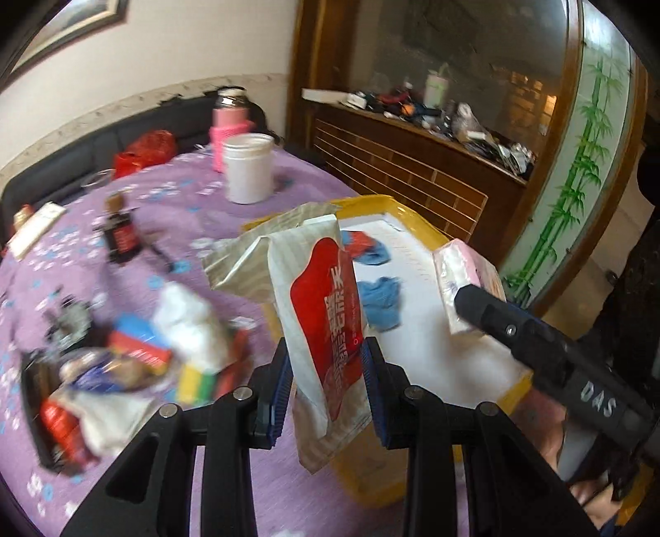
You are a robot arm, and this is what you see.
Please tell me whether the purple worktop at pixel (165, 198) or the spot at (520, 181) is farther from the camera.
The spot at (520, 181), it's more distant.
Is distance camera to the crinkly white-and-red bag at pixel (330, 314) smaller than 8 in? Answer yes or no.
yes
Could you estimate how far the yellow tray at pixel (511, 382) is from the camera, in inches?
It's roughly 8.1 in from the lens.
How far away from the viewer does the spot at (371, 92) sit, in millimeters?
Its depth is about 1022 mm.
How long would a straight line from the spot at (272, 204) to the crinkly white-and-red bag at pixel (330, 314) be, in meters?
The distance is about 0.352 m.
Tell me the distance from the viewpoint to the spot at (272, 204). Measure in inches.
The depth is 15.9 in.
